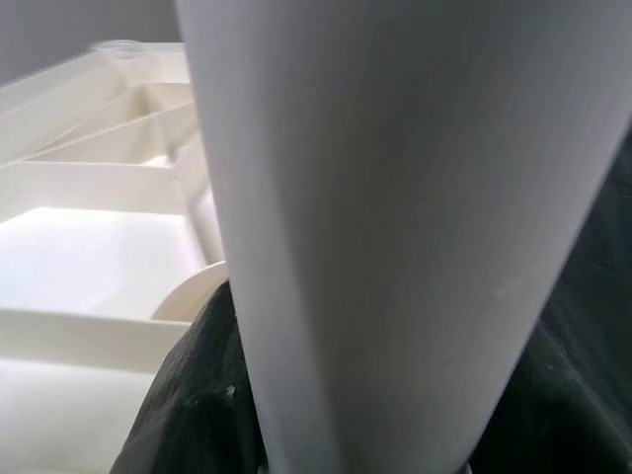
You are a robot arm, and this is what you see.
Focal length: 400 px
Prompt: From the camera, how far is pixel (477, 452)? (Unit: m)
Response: 0.061m.

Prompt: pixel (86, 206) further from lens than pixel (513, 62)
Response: Yes.

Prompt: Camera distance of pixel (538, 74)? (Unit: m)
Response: 0.044m.

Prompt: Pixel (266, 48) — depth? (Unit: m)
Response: 0.045m.

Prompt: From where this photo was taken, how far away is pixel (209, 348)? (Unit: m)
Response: 0.062m.

